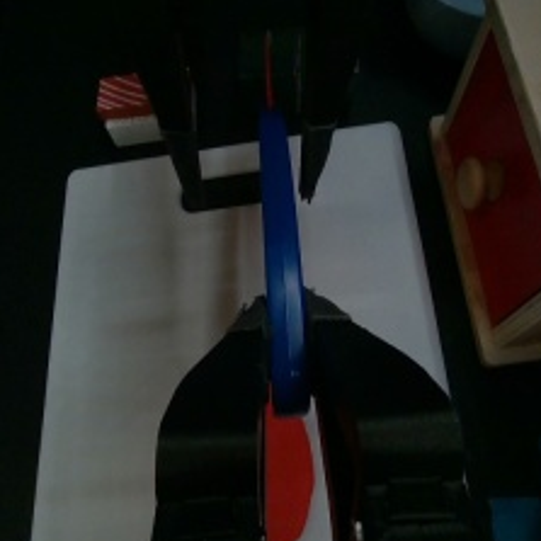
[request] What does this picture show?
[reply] It shows a robot gripper holding a narrow blue object above a white board, with a red-fronted wooden box off to the right.
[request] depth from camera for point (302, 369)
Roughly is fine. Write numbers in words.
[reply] One hundred sixteen millimetres
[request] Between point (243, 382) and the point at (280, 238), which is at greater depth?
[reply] The point at (280, 238)
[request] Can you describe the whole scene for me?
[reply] A dark gripper in the foreground holds a thin blue object with a rounded end over a white board or tray, and another pair of dark fingers appears near the top. To the right is a wooden box with a red front and a round wooden knob, and a red-and-white striped item sits at the upper left. The picture is dimly lit, with a dark surface all around.
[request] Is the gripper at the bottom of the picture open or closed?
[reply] Closed around a blue object
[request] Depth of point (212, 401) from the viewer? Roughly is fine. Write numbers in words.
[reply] Eighty millimetres
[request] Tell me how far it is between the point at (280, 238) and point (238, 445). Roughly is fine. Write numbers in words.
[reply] Seventy millimetres
